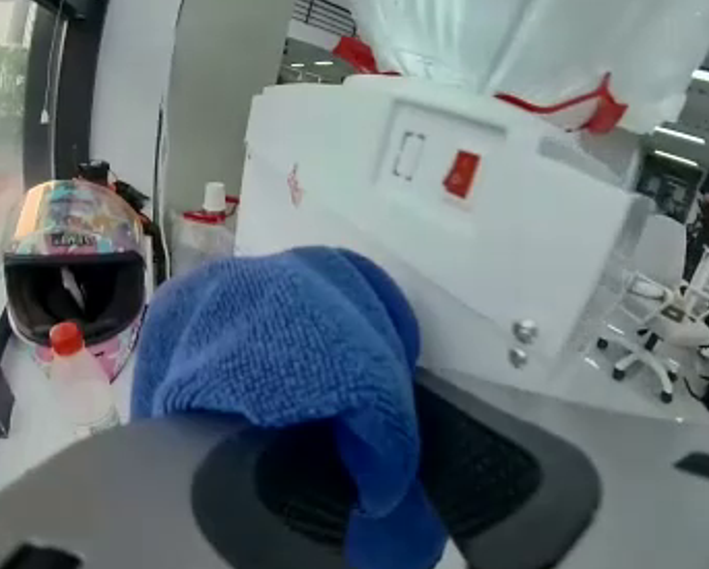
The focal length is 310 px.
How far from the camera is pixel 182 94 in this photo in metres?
0.90

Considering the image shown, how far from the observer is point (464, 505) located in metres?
0.08

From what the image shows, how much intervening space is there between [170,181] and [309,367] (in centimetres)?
122.5

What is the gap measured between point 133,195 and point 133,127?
0.24m

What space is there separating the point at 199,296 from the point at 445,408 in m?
0.08

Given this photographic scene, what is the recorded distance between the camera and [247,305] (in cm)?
8.1

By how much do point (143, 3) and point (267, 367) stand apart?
50.39 inches

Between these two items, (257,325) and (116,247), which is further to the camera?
(116,247)

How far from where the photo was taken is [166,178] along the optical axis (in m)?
1.02

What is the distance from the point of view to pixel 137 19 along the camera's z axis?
691mm

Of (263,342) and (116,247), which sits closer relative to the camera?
(263,342)

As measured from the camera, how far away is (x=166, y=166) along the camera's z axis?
993 millimetres

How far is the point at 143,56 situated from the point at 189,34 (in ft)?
0.57

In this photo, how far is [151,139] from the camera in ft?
3.06

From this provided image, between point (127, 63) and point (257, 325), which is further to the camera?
point (127, 63)

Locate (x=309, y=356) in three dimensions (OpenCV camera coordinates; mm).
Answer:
(-11, 17, 75)

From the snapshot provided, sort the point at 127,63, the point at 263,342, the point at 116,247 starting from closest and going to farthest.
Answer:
the point at 263,342 → the point at 116,247 → the point at 127,63

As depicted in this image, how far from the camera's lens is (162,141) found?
0.93 m

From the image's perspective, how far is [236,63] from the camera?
938mm

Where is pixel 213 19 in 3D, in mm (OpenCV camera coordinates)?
(-525, -886, 806)

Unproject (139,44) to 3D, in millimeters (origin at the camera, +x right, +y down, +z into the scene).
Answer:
(-746, -742, 742)

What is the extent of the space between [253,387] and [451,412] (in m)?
0.05

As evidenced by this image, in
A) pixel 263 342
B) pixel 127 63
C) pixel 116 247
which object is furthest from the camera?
pixel 127 63
